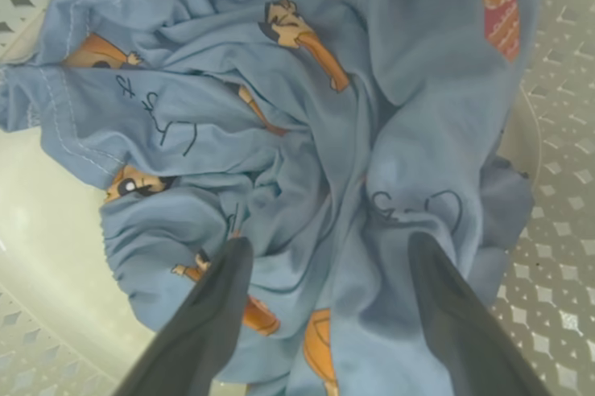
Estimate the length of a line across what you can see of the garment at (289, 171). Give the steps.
Physical size ≈ 18.5 cm
Edge pixels: (60, 163), (526, 181)
Apparent size = √((526 - 60)² + (181 - 163)²) = 466 px
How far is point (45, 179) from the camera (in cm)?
18.2
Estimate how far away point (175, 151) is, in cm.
15.6
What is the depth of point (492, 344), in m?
0.066
